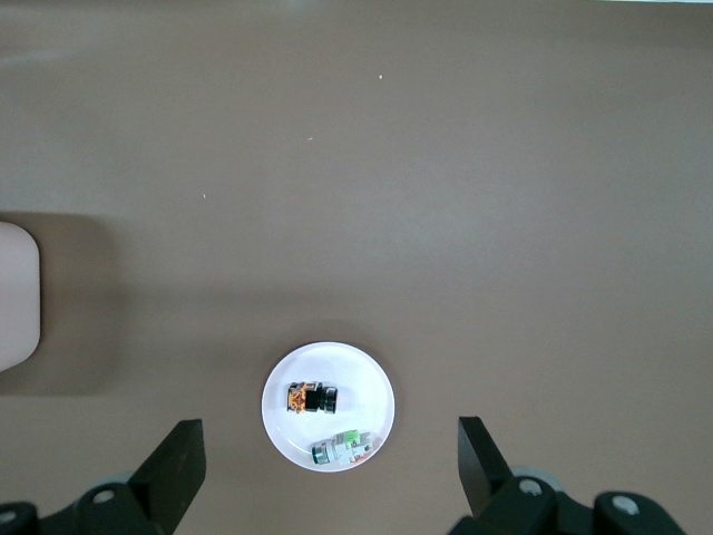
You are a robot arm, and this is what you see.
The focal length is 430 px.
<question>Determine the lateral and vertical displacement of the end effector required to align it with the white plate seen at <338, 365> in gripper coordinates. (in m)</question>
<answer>left by 0.01, down by 0.12</answer>
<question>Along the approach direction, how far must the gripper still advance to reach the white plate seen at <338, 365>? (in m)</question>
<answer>0.43</answer>
